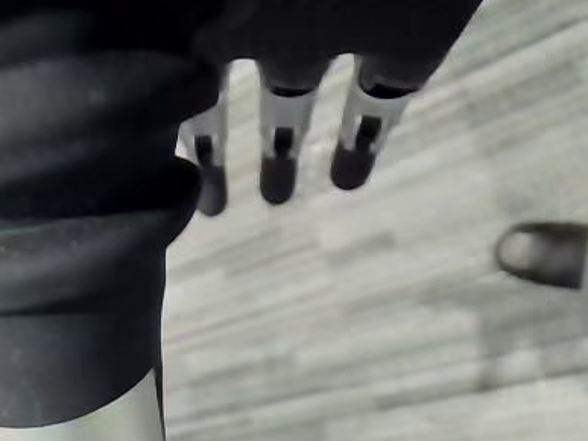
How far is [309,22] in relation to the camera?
79mm

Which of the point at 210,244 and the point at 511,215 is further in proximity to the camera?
the point at 210,244

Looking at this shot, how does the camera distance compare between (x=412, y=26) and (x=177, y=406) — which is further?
(x=177, y=406)

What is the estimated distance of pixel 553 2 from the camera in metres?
0.572

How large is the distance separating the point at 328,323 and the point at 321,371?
0.217 feet

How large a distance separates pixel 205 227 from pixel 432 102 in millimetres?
348

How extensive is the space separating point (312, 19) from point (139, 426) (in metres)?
0.074

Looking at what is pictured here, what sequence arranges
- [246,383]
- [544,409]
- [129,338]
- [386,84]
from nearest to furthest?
[129,338]
[386,84]
[544,409]
[246,383]

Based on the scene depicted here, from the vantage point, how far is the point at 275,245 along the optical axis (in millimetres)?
641

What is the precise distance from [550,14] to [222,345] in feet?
1.907

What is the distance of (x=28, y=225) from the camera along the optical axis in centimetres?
5.2

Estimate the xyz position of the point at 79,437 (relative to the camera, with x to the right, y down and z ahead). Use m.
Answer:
(-0.033, 0.033, 0.066)

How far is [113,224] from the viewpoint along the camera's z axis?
0.056 m

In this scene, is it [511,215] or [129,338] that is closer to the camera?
[129,338]

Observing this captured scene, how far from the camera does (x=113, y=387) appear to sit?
2.65 inches

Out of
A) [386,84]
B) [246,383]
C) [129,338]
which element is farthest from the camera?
[246,383]

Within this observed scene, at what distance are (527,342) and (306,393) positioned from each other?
0.887ft

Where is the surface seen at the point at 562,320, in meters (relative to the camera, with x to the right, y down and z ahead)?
(0.286, 0.108, 0.524)

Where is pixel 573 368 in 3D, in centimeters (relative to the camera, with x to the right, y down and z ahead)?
(29.5, 15.8, 51.7)

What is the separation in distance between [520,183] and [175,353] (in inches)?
20.84

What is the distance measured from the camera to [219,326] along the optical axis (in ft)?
2.214

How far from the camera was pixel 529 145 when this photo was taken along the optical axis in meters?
0.557

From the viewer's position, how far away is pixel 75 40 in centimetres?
4.3
